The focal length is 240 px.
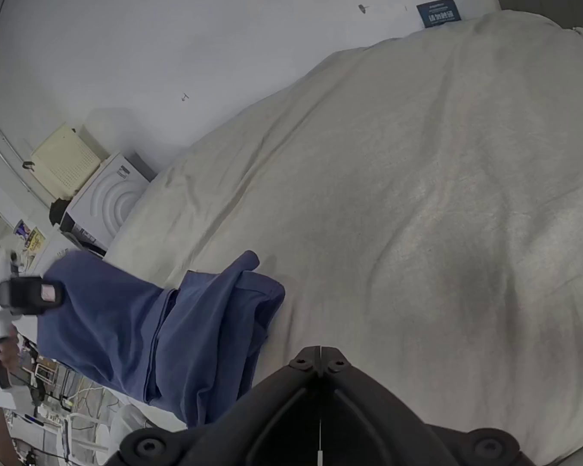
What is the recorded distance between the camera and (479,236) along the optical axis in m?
0.150

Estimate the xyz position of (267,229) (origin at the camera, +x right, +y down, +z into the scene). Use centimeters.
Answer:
(-3.1, -0.5, 31.5)

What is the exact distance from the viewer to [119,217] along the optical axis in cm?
124.5

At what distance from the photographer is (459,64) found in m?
0.295

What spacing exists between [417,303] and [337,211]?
0.136 metres

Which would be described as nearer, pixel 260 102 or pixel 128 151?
pixel 260 102

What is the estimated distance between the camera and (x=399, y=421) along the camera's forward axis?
0.158 feet

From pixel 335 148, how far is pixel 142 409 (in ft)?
1.711

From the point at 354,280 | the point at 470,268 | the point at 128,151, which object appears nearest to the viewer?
the point at 470,268

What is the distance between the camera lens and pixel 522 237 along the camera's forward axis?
0.409 ft

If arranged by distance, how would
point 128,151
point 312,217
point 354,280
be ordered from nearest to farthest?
point 354,280 → point 312,217 → point 128,151

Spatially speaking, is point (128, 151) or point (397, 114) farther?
point (128, 151)

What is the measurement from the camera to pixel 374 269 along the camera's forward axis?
0.193 m

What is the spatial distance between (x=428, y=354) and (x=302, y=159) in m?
0.324

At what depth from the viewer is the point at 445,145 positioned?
22.2cm

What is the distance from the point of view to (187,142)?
4.486 feet

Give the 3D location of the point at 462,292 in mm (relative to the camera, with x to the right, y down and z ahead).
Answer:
(117, 41, 137)

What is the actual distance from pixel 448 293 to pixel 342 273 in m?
0.093

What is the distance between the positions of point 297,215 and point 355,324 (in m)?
0.160

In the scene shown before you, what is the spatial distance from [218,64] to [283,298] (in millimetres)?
1215

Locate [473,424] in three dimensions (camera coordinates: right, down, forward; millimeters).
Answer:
(104, 114, 86)

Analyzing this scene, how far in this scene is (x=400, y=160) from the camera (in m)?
0.251

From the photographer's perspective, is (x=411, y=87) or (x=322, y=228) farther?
(x=411, y=87)
